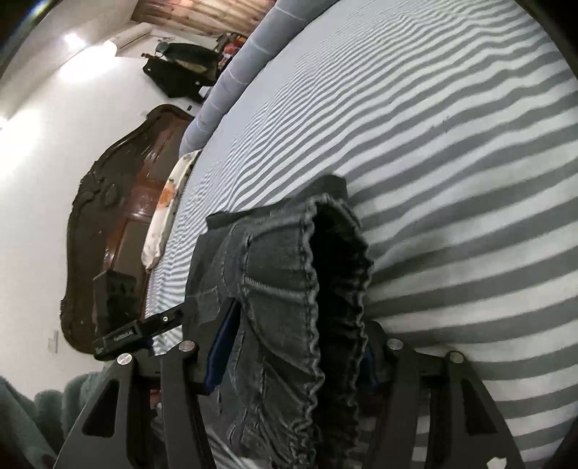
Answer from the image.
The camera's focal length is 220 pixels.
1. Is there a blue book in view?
no
2. At which pixel can you see the pants, and how far away, in meters? (Use "can't see it" if it's out of view.)
(274, 324), 0.084m
3. At which pixel can you see a dark wooden headboard, and how far away, in meters? (Use "can't see it" if it's out of view.)
(115, 224), 1.146m
4. How far is the bunched elastic waistband at (310, 274) from where the picture was taken? (Use "can't see it" if it's out of view.)
0.072m
